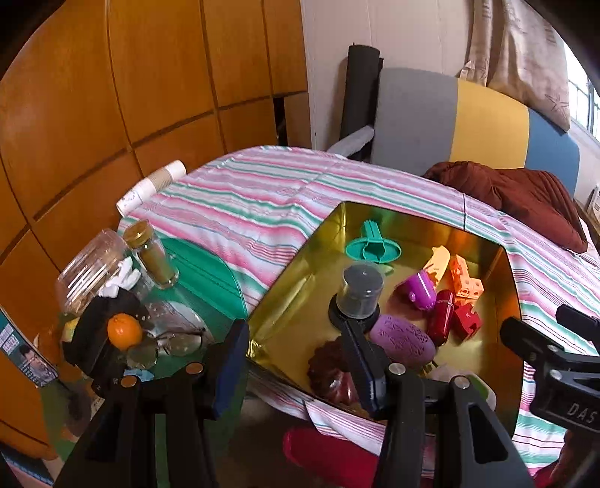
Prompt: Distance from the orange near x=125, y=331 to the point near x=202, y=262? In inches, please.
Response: 6.3 in

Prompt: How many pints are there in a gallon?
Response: Eight pints

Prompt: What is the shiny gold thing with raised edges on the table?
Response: It is a rectangular metallic tray holding small objects.

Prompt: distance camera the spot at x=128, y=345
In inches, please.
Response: 8.4 in

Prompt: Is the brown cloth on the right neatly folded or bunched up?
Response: Bunched up

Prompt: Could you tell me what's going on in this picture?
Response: Black robot grippers reach over a table with a striped cloth, where a golden tray holds an assortment of small colorful objects and more items are piled to the left.

